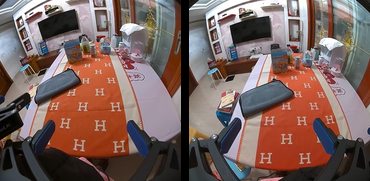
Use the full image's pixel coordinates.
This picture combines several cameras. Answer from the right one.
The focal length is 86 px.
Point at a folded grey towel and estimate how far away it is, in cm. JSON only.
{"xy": [264, 96], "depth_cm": 47.7}
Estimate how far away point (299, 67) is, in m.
0.682
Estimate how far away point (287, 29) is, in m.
1.660
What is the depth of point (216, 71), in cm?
196.3
